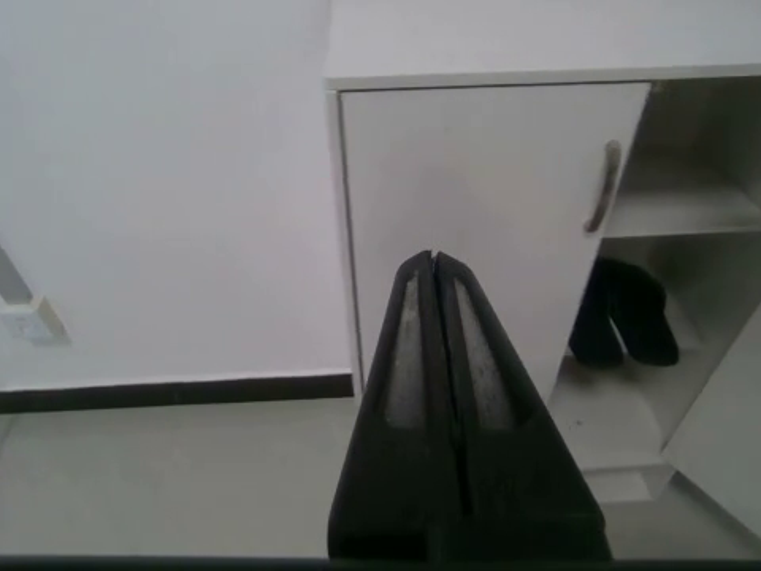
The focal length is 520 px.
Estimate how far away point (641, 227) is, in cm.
67.4
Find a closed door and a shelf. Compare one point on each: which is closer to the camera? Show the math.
Closed door: pixel (473, 206), depth ≈ 52.9 cm
Shelf: pixel (679, 206), depth ≈ 70.6 cm
Compare the depths: 52.9 < 70.6
Closer: closed door
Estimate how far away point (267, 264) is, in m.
0.961
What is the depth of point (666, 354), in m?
0.817
